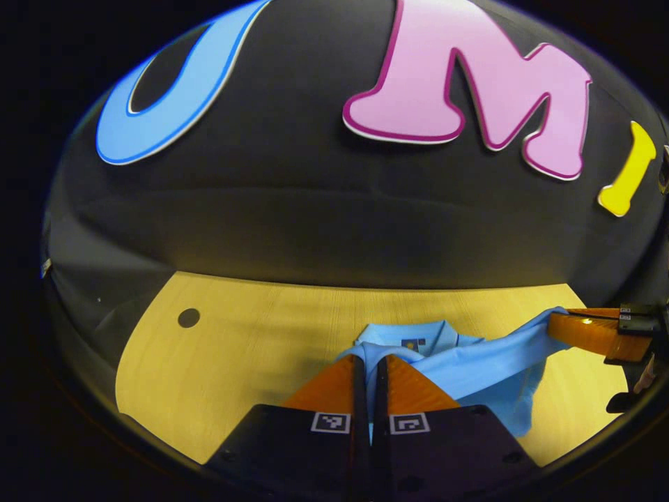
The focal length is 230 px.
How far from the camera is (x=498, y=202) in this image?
8.64 inches

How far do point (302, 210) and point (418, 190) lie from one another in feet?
0.44

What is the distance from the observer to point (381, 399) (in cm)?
8.0

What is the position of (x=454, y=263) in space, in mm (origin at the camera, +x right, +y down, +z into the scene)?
(186, 23, 316)

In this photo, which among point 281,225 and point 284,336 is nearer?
point 281,225

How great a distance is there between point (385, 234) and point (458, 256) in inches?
4.91

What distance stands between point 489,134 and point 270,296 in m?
0.44

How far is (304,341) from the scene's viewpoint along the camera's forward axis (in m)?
0.33

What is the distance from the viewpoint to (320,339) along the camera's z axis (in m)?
0.33

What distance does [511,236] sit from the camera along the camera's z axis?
25.6 centimetres

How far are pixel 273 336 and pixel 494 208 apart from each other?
0.39 metres

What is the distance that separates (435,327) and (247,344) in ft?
1.05

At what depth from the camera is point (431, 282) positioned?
0.37 metres

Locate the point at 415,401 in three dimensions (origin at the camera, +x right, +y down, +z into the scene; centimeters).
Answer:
(3.1, 7.6, 7.3)

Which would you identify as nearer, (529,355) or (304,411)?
(304,411)

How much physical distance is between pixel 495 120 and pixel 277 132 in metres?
0.22

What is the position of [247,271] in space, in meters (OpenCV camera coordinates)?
(-0.162, 0.041, 0.392)

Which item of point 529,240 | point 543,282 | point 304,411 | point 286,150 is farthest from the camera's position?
point 543,282

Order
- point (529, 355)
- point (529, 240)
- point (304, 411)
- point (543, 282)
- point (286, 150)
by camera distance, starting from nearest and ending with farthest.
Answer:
1. point (304, 411)
2. point (529, 355)
3. point (286, 150)
4. point (529, 240)
5. point (543, 282)

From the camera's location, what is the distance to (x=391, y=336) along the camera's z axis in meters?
0.34

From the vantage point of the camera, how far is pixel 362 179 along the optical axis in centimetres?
22.3

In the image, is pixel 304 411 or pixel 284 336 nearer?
pixel 304 411

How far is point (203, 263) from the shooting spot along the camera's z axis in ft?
1.26
